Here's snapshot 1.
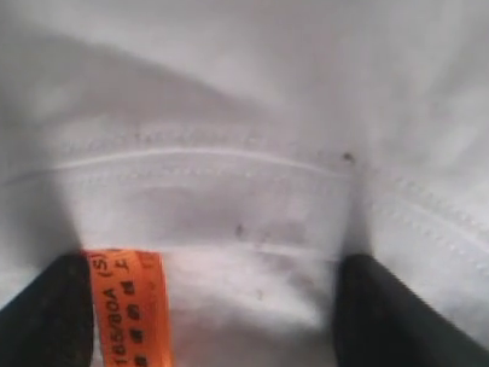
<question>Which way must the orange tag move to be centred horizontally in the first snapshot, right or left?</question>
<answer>right</answer>
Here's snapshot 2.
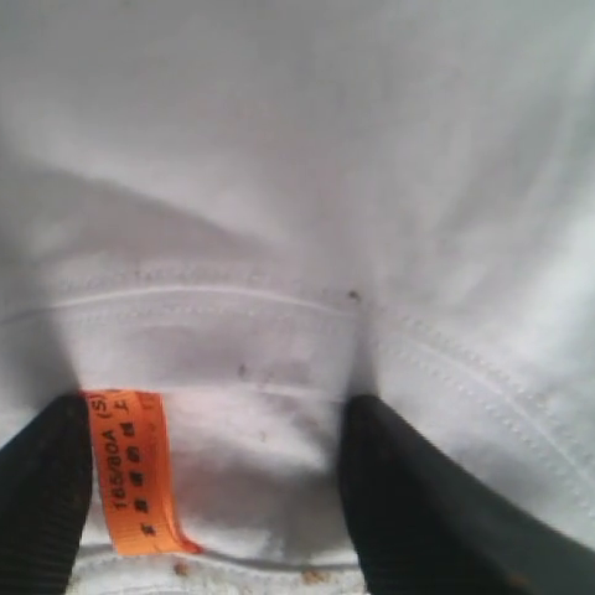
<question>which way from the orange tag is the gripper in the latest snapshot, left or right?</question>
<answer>right</answer>
